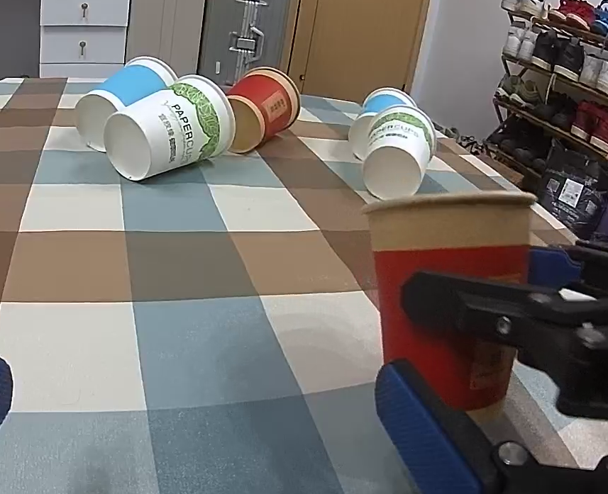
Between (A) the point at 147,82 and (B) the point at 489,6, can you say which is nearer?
(A) the point at 147,82

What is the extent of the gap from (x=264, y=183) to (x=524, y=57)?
1828 millimetres

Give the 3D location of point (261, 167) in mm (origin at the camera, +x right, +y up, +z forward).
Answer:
(-36, 69, 377)

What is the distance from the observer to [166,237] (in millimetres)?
252

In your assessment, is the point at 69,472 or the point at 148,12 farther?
the point at 148,12

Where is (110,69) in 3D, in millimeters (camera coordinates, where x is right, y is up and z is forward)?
(-731, 705, 1486)

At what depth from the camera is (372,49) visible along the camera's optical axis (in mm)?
2440

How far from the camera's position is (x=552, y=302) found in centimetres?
11.1

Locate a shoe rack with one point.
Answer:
(573,86)

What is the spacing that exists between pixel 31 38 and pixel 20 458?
213.0 cm

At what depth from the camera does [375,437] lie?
171 millimetres

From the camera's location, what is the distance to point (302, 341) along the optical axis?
0.684 feet

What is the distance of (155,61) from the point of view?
35.9 cm

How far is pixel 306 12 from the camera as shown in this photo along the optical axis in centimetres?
215.7

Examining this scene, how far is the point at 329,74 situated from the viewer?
7.925 feet

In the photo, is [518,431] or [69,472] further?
[518,431]

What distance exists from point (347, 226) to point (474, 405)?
19.3cm

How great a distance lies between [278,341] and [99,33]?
1638 millimetres
